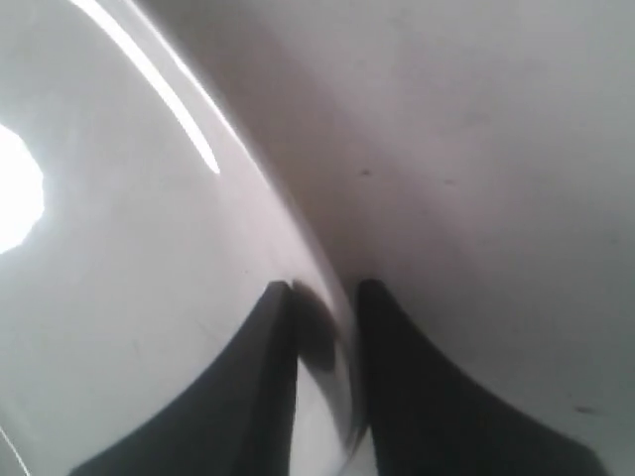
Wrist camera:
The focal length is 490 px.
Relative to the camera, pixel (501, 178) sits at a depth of 4.6 inches.
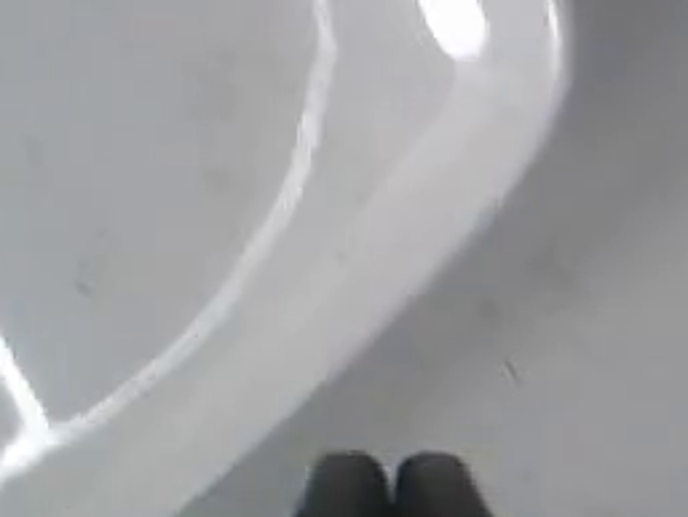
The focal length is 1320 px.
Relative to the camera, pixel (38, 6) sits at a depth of 9.8 inches.
